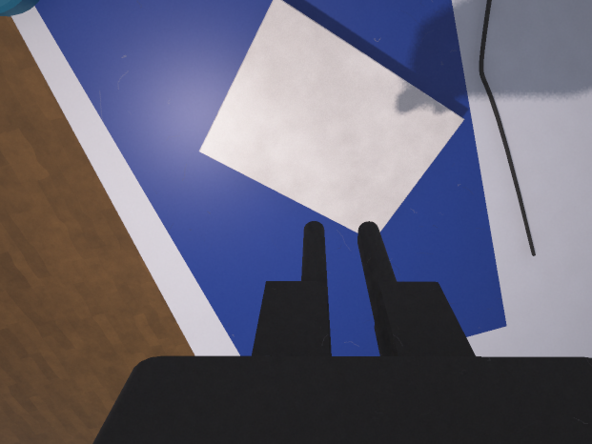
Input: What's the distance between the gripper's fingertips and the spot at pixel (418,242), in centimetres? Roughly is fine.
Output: 23
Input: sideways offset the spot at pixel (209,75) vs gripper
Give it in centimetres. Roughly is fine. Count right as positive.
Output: -10
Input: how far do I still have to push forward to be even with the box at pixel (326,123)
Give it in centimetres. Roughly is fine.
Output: 15
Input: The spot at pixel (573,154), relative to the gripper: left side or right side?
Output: right
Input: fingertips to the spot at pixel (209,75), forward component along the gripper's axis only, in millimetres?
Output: 170
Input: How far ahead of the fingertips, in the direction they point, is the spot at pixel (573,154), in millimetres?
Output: 181
